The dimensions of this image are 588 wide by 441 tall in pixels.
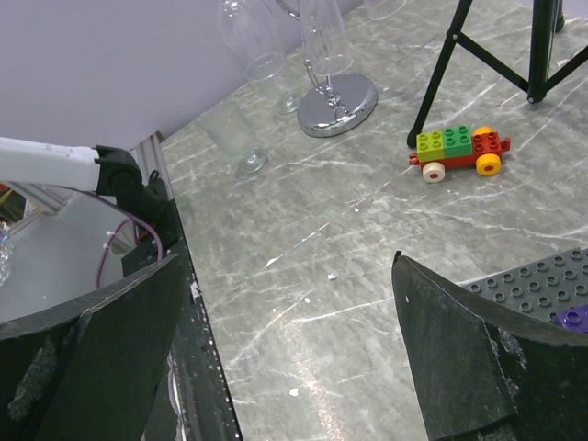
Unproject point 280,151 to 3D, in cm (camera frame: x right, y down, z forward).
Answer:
(-3.6, -12.0, 64.7)

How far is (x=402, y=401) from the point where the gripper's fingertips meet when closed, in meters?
0.27

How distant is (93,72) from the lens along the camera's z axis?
752 mm

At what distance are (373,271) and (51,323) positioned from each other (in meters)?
0.39

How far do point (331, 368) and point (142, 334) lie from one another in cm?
31.9

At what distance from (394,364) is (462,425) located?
0.30 m

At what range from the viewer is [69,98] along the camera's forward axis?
76.4cm

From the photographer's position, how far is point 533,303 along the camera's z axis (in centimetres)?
33.1

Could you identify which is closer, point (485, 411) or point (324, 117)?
point (485, 411)

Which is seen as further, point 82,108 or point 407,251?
point 82,108

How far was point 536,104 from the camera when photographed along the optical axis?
1.575 ft

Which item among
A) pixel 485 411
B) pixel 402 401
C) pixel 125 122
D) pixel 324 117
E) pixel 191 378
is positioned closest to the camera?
pixel 485 411

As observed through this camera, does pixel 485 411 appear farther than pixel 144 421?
No

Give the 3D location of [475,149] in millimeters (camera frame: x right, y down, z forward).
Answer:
(215, -85, 441)

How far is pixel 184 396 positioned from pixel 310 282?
0.21 m

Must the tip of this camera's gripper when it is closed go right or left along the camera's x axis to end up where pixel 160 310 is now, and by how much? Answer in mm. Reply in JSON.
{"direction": "left", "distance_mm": 43}

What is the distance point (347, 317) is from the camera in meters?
0.42

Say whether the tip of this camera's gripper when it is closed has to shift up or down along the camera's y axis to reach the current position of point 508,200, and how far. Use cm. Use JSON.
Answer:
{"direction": "up", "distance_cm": 3.9}

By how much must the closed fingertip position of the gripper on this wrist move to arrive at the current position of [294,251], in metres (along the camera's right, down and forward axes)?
(-0.004, 0.027, 0.354)

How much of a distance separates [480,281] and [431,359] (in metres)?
0.30

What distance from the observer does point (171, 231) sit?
2.081ft

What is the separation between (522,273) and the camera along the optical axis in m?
0.35

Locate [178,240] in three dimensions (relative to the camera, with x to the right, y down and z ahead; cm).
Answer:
(-20.9, 3.7, 61.6)

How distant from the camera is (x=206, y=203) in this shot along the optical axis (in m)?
0.65

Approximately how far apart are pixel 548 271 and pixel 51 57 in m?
0.90

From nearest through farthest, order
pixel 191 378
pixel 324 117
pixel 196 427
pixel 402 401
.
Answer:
pixel 402 401 → pixel 196 427 → pixel 191 378 → pixel 324 117

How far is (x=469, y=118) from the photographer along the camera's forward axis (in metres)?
0.51
